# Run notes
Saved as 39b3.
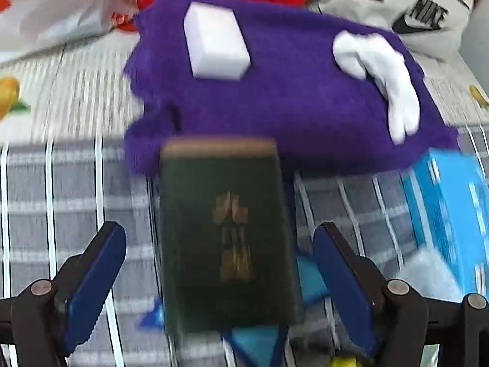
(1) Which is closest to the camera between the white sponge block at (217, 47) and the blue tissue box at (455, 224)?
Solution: The blue tissue box.
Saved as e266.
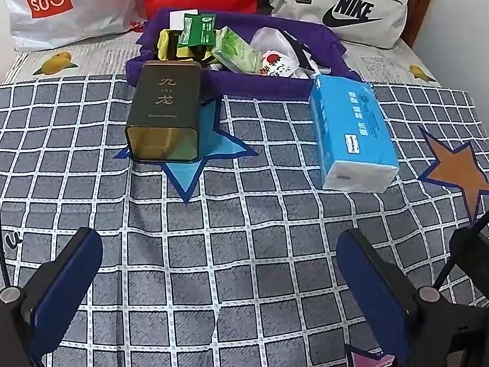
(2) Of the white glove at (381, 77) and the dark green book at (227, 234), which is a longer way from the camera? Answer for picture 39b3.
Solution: The white glove.
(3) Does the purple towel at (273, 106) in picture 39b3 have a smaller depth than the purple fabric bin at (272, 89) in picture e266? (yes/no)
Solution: Yes.
